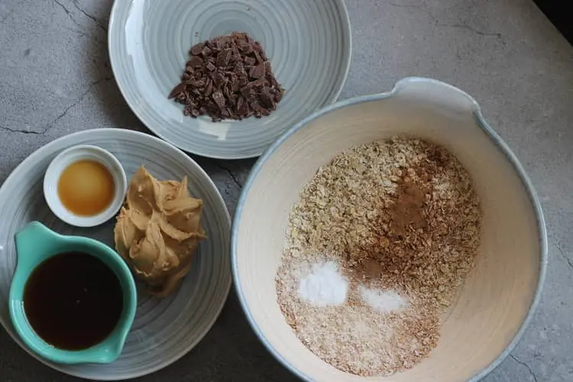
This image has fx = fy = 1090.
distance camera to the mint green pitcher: 83.8 cm
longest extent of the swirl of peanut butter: 10.1 cm
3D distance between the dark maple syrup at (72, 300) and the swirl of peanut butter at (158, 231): 8.6 cm
